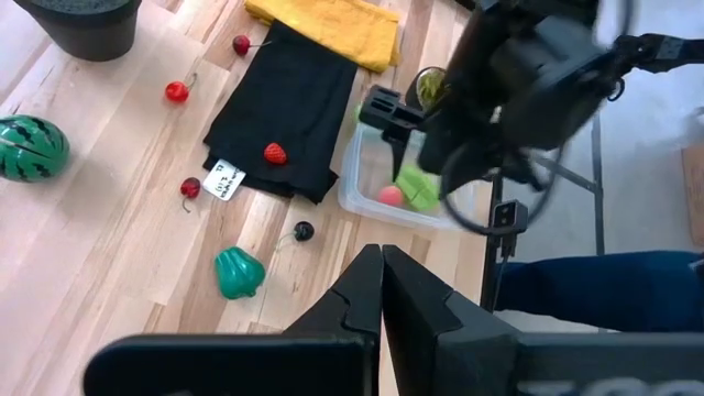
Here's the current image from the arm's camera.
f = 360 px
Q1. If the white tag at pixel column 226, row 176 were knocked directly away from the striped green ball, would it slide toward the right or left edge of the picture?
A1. right

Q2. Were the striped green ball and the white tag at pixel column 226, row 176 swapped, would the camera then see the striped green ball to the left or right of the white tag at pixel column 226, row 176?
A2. right

